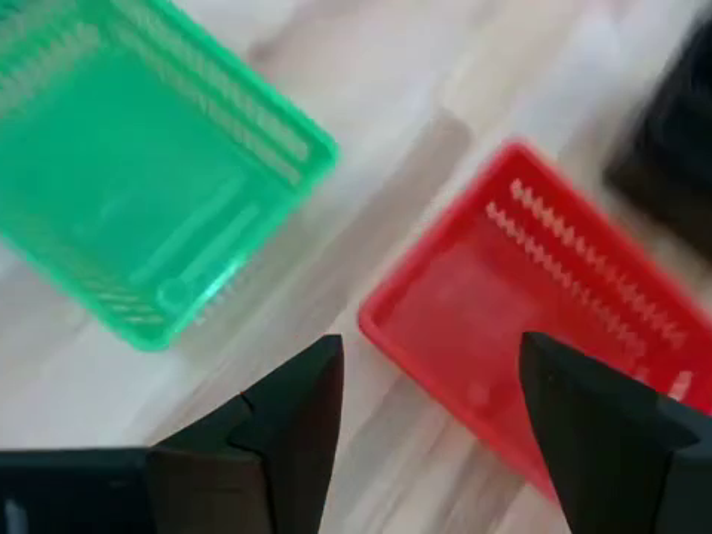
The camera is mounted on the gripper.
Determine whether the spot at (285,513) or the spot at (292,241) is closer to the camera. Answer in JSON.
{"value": "spot at (285,513)"}
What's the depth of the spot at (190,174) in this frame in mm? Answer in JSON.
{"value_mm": 253}
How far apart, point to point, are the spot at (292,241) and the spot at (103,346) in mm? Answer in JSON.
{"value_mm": 101}
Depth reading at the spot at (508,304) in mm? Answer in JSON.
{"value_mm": 262}
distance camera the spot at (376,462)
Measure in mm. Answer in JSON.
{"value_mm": 237}
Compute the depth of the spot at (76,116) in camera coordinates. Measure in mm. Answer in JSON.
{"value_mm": 249}
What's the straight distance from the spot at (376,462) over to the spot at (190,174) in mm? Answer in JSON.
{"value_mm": 173}
